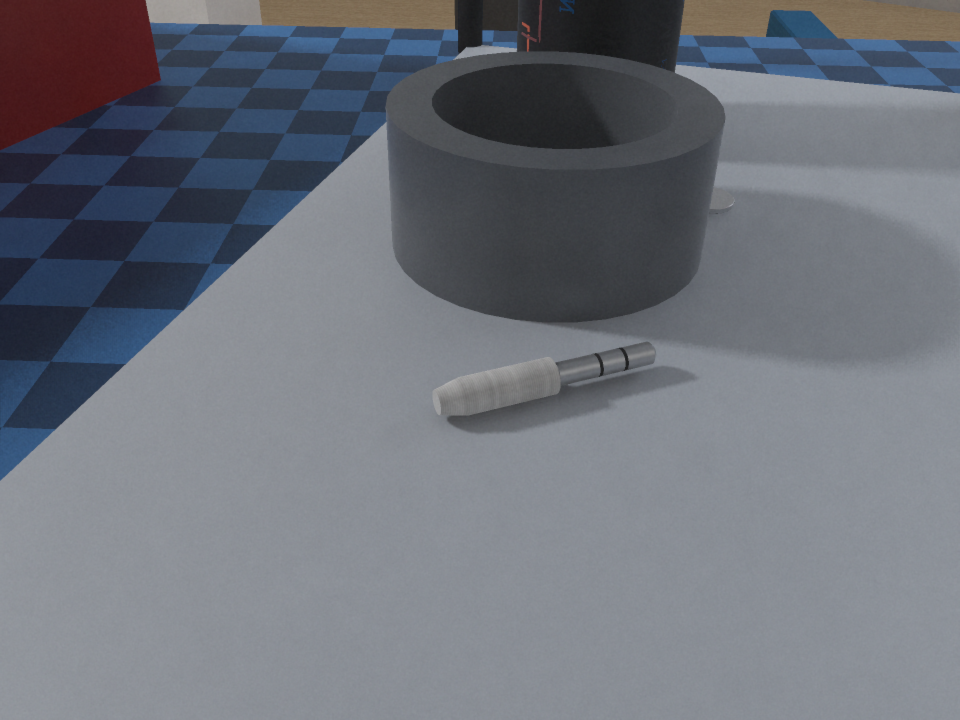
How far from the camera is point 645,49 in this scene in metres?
0.347

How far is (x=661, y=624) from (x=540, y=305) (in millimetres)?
111

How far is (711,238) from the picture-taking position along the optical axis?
311 mm

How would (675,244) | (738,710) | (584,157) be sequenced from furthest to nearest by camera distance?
(675,244), (584,157), (738,710)

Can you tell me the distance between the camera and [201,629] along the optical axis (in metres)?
0.176

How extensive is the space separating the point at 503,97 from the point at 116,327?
0.151 meters

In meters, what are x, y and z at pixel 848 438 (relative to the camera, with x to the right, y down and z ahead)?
(0.092, 0.020, 0.225)

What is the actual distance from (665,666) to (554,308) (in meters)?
0.119

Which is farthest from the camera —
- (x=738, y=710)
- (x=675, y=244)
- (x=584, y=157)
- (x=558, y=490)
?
(x=675, y=244)

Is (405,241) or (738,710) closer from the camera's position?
(738,710)

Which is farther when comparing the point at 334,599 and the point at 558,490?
the point at 558,490

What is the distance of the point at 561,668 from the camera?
169 millimetres

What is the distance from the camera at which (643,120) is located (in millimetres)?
305

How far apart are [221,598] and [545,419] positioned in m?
0.090

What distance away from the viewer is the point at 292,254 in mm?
298

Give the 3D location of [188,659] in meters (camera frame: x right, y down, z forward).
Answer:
(-0.055, 0.056, 0.170)

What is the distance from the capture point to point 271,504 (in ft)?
0.669

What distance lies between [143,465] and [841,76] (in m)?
0.441

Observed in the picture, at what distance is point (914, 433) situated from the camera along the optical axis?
0.227 metres

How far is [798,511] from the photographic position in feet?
0.669

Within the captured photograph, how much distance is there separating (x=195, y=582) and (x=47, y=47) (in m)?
0.327

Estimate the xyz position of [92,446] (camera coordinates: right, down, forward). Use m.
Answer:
(-0.094, 0.021, 0.219)

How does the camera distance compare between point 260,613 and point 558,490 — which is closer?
point 260,613
